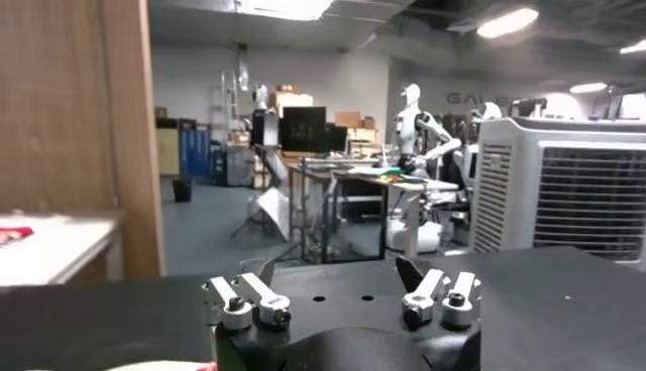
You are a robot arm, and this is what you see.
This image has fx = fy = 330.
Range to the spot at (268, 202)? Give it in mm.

around 3346 mm

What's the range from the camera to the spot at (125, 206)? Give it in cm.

around 118.2 cm

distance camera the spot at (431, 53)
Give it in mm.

around 7686 mm

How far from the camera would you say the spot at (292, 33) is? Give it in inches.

around 289.8 in

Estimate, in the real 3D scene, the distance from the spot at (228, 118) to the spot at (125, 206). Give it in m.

around 6.992 m

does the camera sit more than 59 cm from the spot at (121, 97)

yep

